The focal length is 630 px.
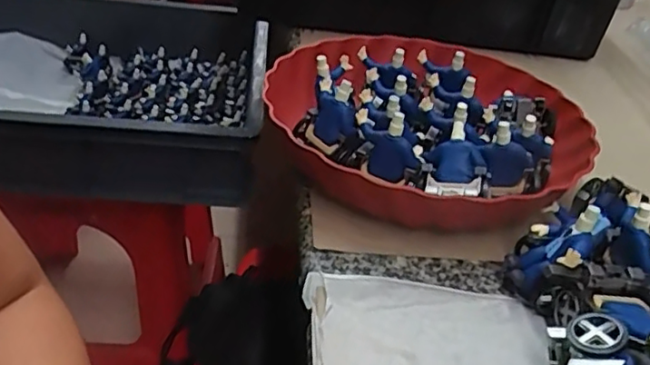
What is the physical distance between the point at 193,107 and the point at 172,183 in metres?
0.170

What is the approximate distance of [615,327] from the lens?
0.979ft

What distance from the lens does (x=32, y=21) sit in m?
1.067

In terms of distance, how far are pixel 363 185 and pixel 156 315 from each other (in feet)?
2.409

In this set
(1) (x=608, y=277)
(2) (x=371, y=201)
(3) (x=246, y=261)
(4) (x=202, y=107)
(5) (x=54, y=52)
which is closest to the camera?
(1) (x=608, y=277)

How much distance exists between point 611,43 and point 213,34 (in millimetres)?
611

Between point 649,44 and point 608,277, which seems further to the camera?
point 649,44

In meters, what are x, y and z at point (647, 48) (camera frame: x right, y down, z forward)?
(0.358, -0.148, 0.693)

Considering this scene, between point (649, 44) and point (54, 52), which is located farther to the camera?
point (54, 52)

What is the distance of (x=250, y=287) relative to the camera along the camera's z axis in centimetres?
67.1

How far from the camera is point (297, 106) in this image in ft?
1.678

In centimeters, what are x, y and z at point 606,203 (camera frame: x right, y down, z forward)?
(19.0, 1.4, 42.0)

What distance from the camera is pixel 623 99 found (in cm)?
67.8

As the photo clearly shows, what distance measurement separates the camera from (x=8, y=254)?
0.335 m

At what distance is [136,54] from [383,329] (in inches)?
32.59

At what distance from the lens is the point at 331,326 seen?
345 millimetres

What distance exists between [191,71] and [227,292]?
0.469m

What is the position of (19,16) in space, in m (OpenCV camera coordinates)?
(-0.524, -0.284, 1.072)

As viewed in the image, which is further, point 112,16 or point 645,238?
point 112,16

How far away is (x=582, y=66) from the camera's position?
70.8 cm

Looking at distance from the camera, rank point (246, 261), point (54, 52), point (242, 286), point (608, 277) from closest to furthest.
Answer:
point (608, 277) → point (242, 286) → point (246, 261) → point (54, 52)

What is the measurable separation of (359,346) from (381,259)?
0.070 m

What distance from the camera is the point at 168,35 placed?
1064 millimetres
